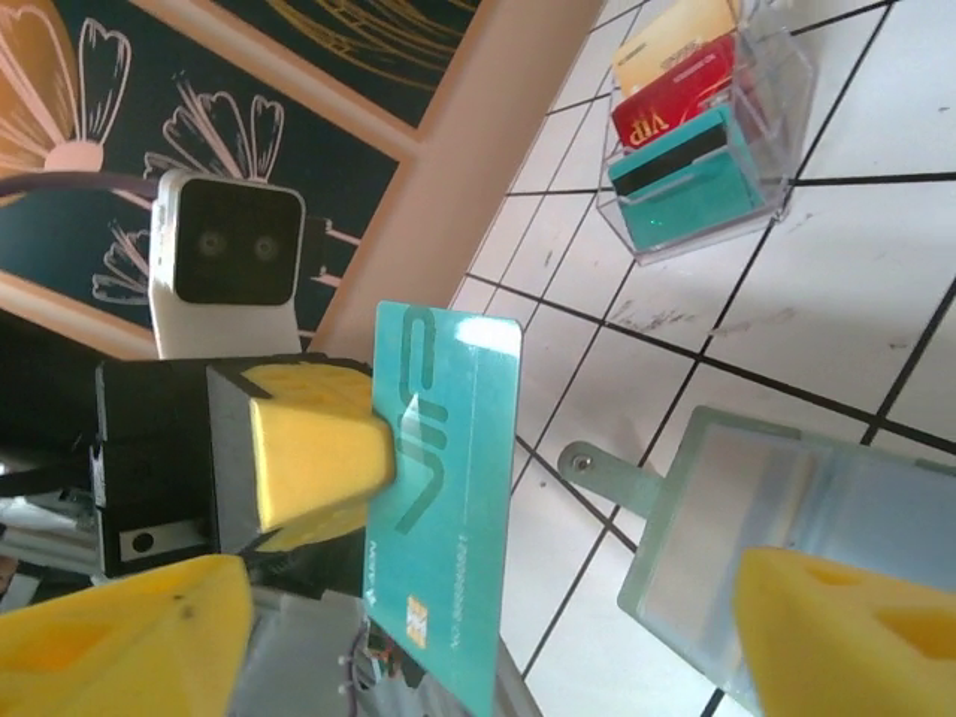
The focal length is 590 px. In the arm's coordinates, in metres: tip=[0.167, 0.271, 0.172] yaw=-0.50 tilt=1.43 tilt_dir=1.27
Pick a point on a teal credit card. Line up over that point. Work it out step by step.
Teal credit card: at (445, 365)
Where the gripper would land: right of the picture
Gap right in the picture ≈ -0.001 m
Gap up in the picture ≈ 0.048 m
Picture right, in the arm's axes = (cos(yaw), sin(yaw)) = (cos(-0.50), sin(-0.50)) = (0.878, -0.479)
Picture up, in the arm's axes = (-sin(yaw), cos(yaw)) = (0.479, 0.878)
Move = gap right × picture right + gap up × picture up = -0.001 × (0.878, -0.479) + 0.048 × (0.479, 0.878) = (0.022, 0.043) m
Target = tip + move = (0.167, 0.271) + (0.022, 0.043) = (0.189, 0.314) m
Length of the move = √(0.022² + 0.043²) = 0.048 m
Already lined up (within 0.02 m)? 0.048 ≥ 0.02, so no
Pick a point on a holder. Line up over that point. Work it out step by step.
Holder: at (708, 182)
Where the gripper would land: right of the picture
Gap right in the picture ≈ 0.032 m, after correcting for the viewing angle (in raw pixels, the point is left of the landing spot)
Gap up in the picture ≈ 0.251 m
Picture right, in the arm's axes = (cos(yaw), sin(yaw)) = (cos(-0.50), sin(-0.50)) = (0.878, -0.479)
Picture up, in the arm's axes = (-sin(yaw), cos(yaw)) = (0.479, 0.878)
Move = gap right × picture right + gap up × picture up = 0.032 × (0.878, -0.479) + 0.251 × (0.479, 0.878) = (0.148, 0.205) m
Target = tip + move = (0.167, 0.271) + (0.148, 0.205) = (0.315, 0.476) m
Length of the move = √(0.148² + 0.205²) = 0.253 m
Already lined up (within 0.02 m)? 0.253 ≥ 0.02, so no
